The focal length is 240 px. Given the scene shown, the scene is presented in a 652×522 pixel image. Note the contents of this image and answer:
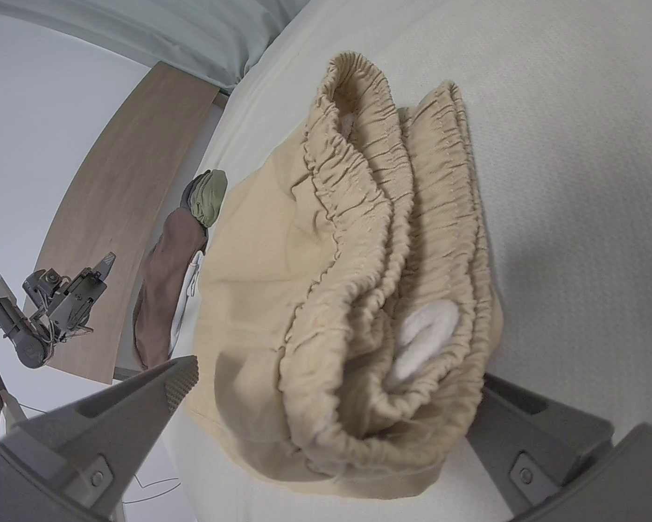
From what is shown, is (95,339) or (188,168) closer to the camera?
(95,339)

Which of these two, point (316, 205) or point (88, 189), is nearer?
point (316, 205)

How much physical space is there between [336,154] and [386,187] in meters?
0.023

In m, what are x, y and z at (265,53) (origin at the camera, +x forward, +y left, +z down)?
(0.825, 0.256, -0.912)

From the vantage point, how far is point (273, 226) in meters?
0.151

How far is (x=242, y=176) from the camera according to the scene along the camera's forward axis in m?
0.354

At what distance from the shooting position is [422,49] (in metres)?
0.127

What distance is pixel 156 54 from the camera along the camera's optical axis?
0.803 meters

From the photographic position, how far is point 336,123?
8.9 cm

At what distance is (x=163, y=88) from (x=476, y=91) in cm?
140.8

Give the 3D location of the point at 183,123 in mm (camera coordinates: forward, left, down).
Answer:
(933, 684, -655)

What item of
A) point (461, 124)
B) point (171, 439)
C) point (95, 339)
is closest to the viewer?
point (461, 124)

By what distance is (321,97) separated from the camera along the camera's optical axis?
3.45 inches

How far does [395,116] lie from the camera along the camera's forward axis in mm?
95

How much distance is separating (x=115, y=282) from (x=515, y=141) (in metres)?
1.049

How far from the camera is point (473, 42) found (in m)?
0.095

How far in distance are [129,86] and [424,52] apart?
1462mm

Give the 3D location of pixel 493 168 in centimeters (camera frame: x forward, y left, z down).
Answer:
(8.5, -7.0, -3.6)

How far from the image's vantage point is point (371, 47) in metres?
0.177

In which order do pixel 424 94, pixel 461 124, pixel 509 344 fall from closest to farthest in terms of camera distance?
pixel 509 344
pixel 461 124
pixel 424 94

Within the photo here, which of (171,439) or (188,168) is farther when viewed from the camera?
(188,168)

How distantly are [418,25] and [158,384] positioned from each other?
269 mm

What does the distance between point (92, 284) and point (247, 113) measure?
0.495 metres
